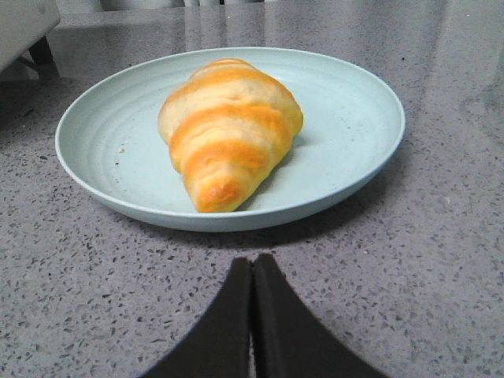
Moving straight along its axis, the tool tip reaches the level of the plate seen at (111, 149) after 0.139m.
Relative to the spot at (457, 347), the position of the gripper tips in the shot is higher.
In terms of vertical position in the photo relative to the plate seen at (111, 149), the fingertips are further down.
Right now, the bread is 0.101m from the gripper tips.
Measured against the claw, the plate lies left.
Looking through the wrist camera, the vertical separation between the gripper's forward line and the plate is 0.004m up.
